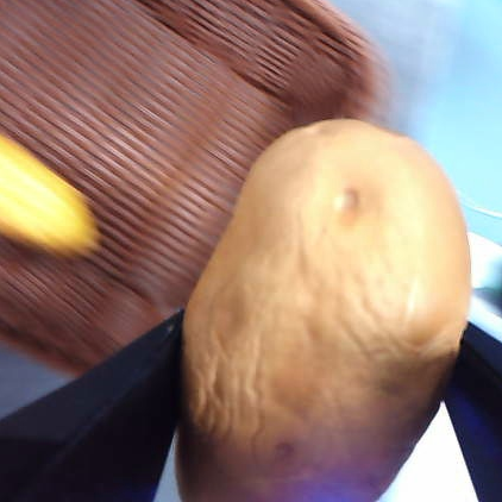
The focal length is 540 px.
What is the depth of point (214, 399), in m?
0.100
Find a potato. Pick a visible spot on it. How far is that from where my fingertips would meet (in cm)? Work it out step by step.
Where the fingertips would meet: at (312, 326), depth: about 13.3 cm
Potato: at (327, 311), depth: about 9.4 cm
Ahead = object depth - fingertip depth = 9.4 - 13.3 = -3.9 cm
Right of the fingertips: about 0.3 cm
Down from the fingertips: about -1.0 cm
Total distance = sqrt(ahead^2 + right^2 + down^2) = sqrt((-3.9)^2 + 0.3^2 + (-1.0)^2) = 4.0 cm
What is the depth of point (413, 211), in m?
0.098
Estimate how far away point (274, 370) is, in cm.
9.6
